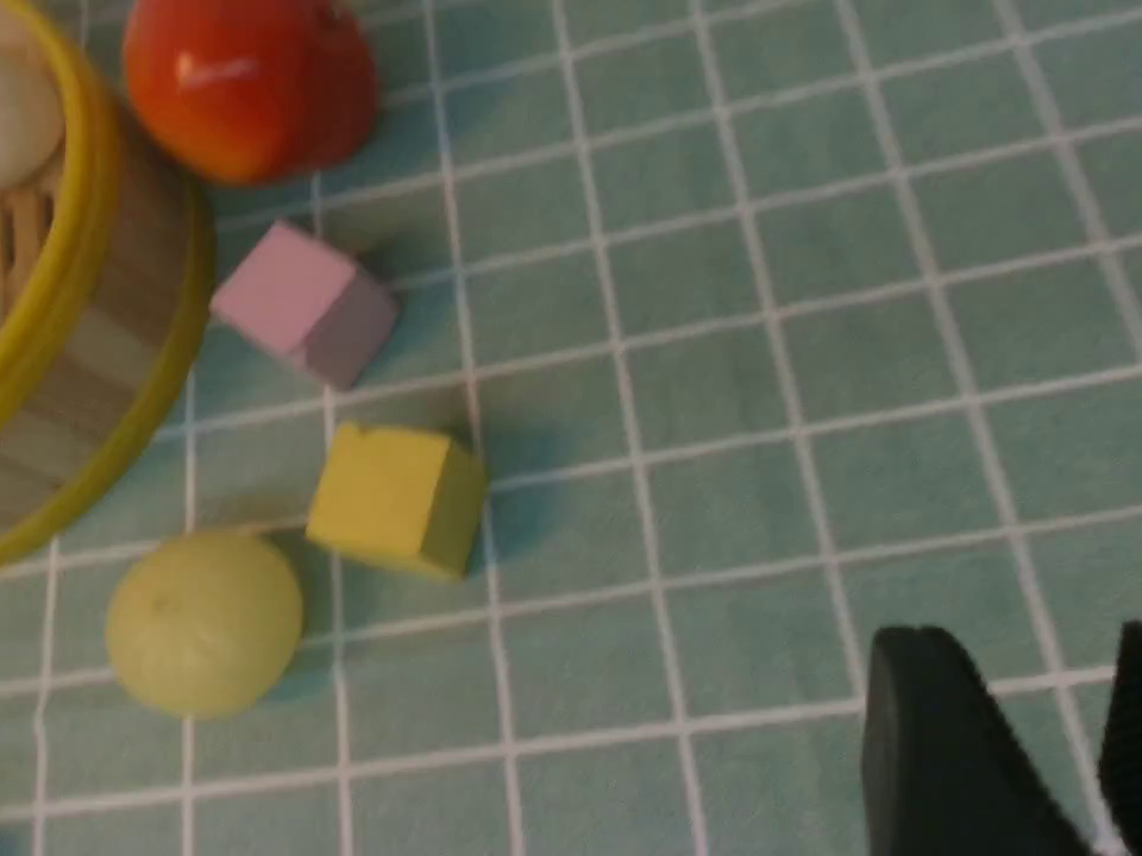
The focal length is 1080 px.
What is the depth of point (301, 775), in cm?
30.6
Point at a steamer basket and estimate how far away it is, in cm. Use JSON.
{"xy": [58, 269], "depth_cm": 30.8}
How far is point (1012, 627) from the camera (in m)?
0.27
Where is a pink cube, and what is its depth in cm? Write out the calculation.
Pixel: (301, 301)
Edges: (245, 259), (375, 354)
Size in the image = √((375 − 245)² + (354 − 259)²) = 161 px
Real size ≈ 4.8 cm
Depth = focal length × real size ÷ size in the image = 1080 × 4.8 ÷ 161 = 32.2 cm
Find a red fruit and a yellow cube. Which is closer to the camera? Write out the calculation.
Red fruit: at (249, 69), depth ≈ 32.4 cm
Yellow cube: at (396, 507), depth ≈ 28.9 cm
Compare the depths: 28.9 < 32.4
Answer: yellow cube
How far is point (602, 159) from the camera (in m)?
0.36
